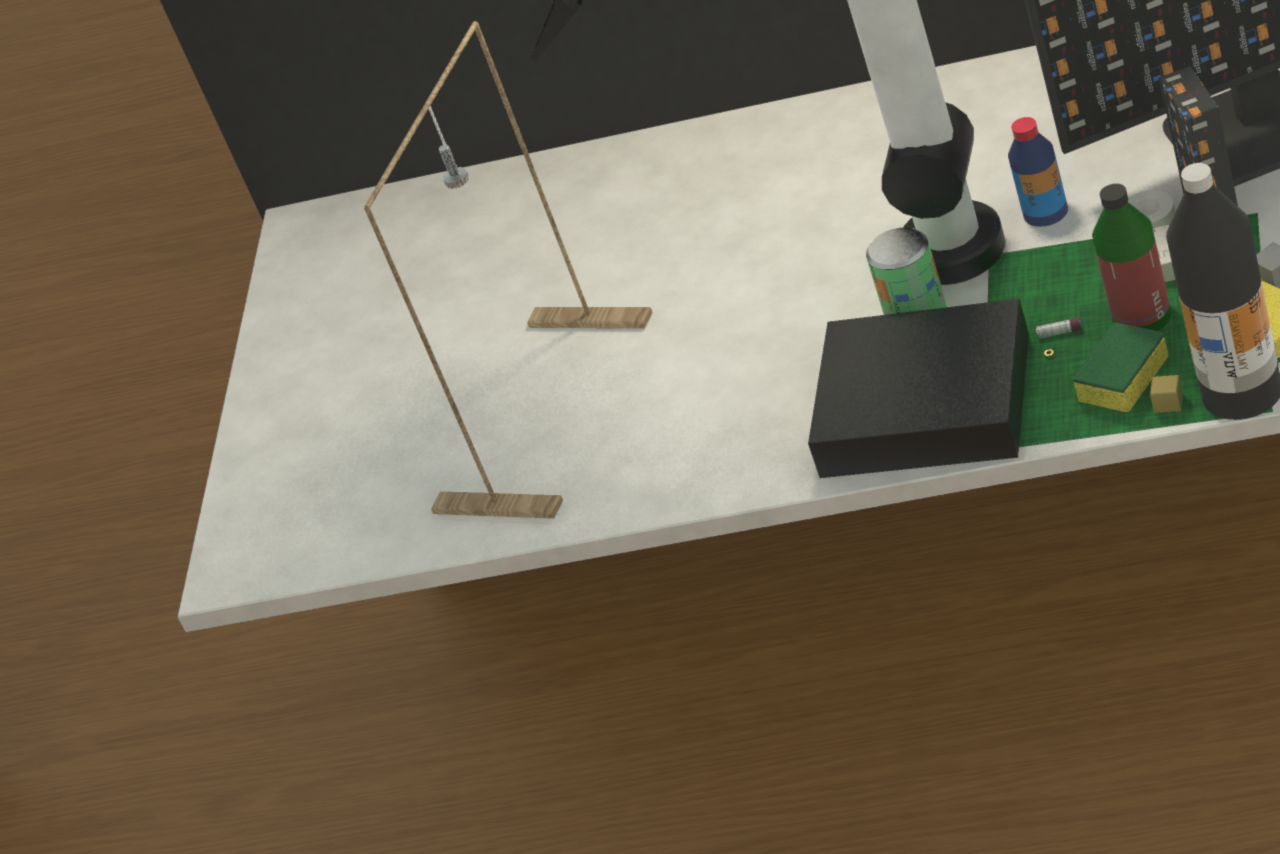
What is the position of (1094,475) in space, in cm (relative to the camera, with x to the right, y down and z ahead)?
(65.8, 7.0, 436.3)

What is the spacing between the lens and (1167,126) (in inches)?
144.95

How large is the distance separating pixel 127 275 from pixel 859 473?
2405mm

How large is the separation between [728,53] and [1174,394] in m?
0.905

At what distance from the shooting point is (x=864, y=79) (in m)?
3.947

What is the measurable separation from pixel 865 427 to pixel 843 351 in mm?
140

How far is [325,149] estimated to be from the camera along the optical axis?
405.8 centimetres

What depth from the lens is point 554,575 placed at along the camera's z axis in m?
4.536

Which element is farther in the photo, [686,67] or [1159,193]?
[686,67]

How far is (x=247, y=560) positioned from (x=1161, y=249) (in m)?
1.135

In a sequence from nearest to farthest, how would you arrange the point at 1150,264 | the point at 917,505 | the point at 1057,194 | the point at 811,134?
the point at 1150,264, the point at 1057,194, the point at 811,134, the point at 917,505

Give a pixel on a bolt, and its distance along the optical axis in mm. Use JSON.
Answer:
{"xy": [453, 173], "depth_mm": 3405}

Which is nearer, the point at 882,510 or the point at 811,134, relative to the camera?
the point at 811,134

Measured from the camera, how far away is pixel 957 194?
3503mm

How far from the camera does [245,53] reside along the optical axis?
12.989 ft

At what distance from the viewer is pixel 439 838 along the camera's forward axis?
13.782 feet

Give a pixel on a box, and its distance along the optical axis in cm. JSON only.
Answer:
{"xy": [920, 389], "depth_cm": 338.1}

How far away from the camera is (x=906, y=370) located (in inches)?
134.33

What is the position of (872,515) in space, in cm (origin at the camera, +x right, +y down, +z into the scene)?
(34.2, 13.0, 443.4)
